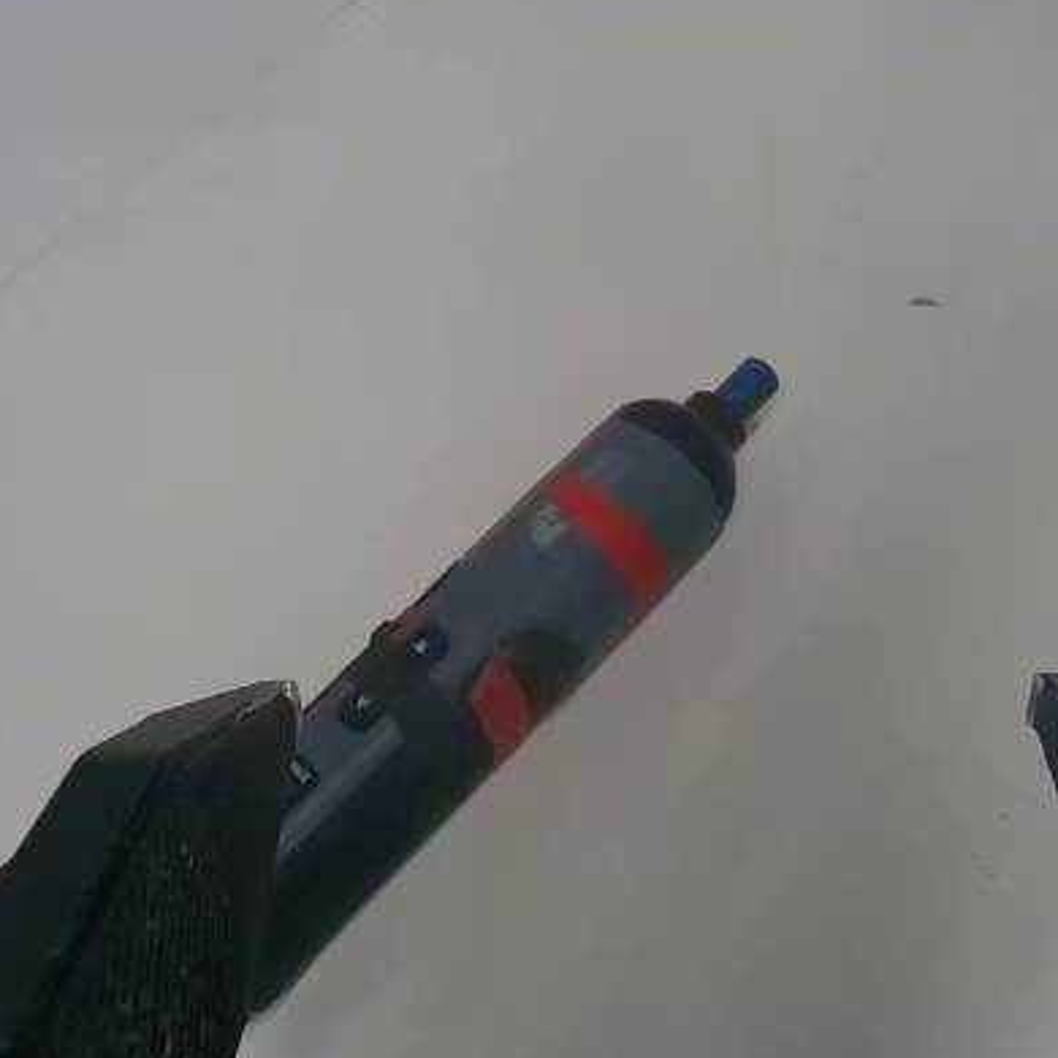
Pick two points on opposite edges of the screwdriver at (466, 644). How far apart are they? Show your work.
Actual size ≈ 3.2 cm
Endpoints: (420, 600), (543, 718)
Apparent size = √((543 − 420)² + (718 − 600)²) = 170 px
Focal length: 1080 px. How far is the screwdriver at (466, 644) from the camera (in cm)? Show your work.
Distance from the camera = focal length × actual size / apparent size = 1080 × 3.2 / 170 = 20.3 cm
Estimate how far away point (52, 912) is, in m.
0.061
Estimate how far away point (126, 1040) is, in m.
0.064
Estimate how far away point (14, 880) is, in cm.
6.4
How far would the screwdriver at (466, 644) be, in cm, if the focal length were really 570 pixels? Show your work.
Distance from the camera = focal length × actual size / apparent size = 570 × 3.2 / 170 = 10.7 cm
